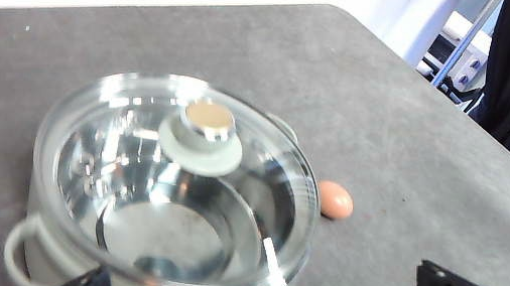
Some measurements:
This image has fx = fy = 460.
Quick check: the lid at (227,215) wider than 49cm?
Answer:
no
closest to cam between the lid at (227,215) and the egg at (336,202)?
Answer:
the lid
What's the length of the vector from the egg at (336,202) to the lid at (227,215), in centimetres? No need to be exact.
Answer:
17cm
